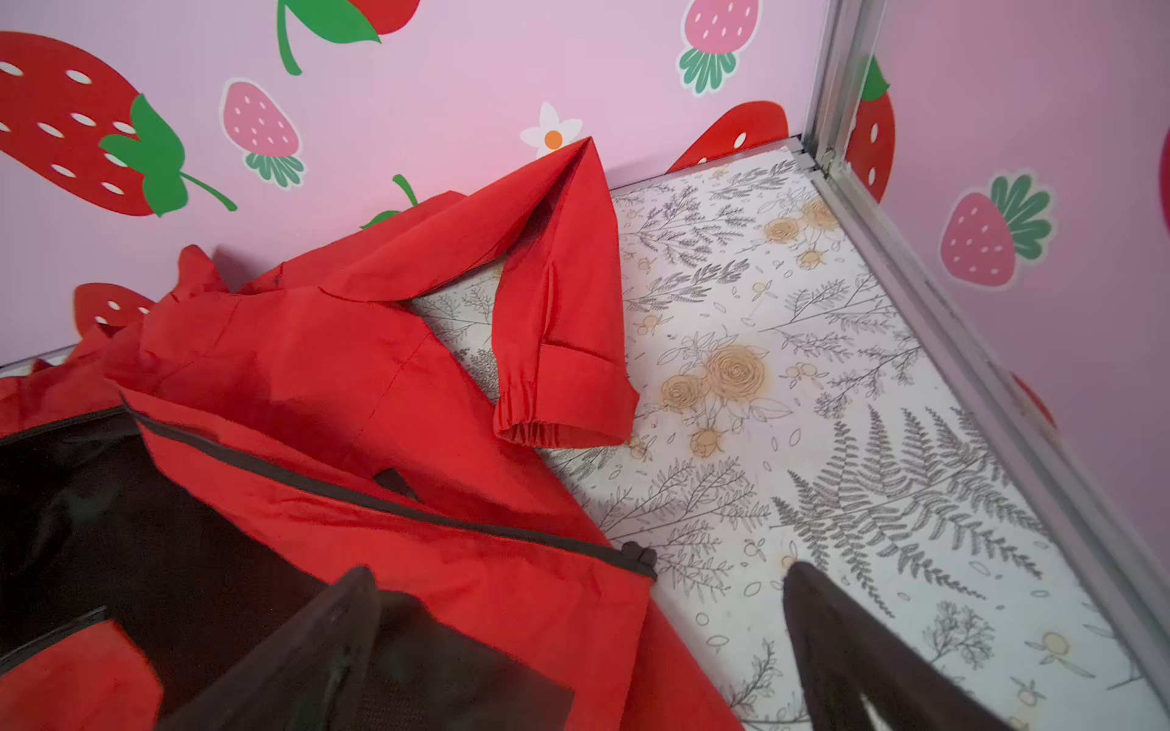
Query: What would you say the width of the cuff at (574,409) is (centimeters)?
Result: 9.1
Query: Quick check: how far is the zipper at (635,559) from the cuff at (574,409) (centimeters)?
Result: 8.7
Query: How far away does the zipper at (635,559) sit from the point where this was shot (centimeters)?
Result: 21.4
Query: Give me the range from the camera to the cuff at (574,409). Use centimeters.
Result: 25.7
